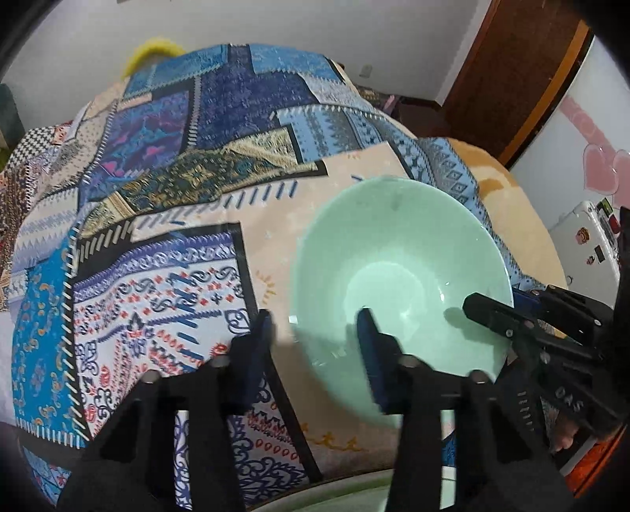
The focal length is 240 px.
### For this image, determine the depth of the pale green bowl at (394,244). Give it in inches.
Its depth is about 6.3 in.

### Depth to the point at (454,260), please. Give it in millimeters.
The point at (454,260) sits about 153 mm away.

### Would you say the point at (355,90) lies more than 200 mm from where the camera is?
Yep.

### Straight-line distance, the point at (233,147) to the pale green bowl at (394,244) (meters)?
It's about 0.246 m.

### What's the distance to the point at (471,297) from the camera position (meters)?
Somewhere near 0.131 m.

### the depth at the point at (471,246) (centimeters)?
14.5 cm or so.

